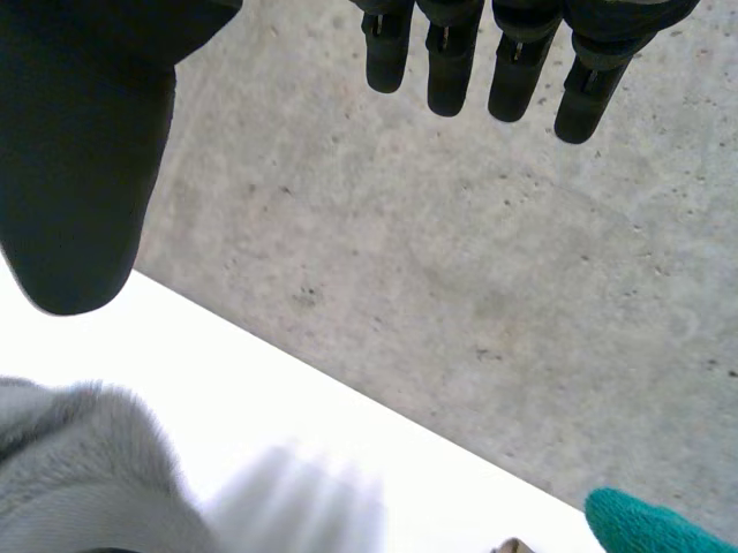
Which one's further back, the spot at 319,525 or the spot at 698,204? The spot at 698,204 is deeper.
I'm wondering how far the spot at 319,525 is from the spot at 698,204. 45.9 centimeters or so.
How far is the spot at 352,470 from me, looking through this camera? Approximately 36.7 centimeters.
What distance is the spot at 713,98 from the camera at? Maybe 43.7 centimeters.
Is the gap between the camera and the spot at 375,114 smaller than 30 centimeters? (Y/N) N
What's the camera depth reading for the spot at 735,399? 46.8 centimeters from the camera.
